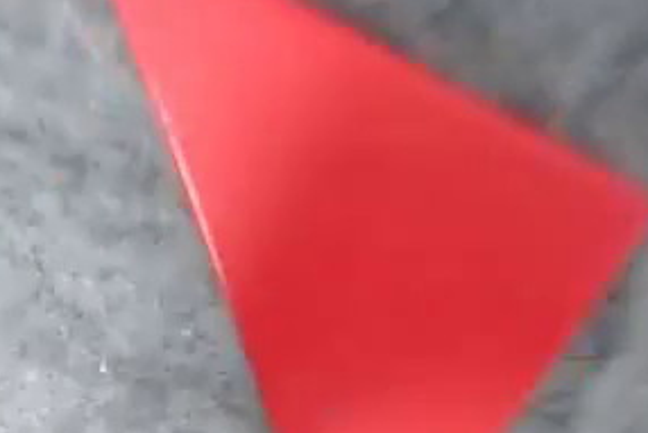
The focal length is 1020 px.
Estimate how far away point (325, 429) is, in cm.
12.8
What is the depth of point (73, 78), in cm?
11.6
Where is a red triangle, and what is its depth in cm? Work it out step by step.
Pixel: (372, 243)
Endpoints: (214, 264), (551, 138)
Apparent size = √((551 − 214)² + (264 − 138)²) = 360 px
Real size ≈ 4.1 cm
Distance from the camera = focal length × real size ÷ apparent size = 1020 × 4.1 ÷ 360 = 11.6 cm
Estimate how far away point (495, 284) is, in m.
0.118
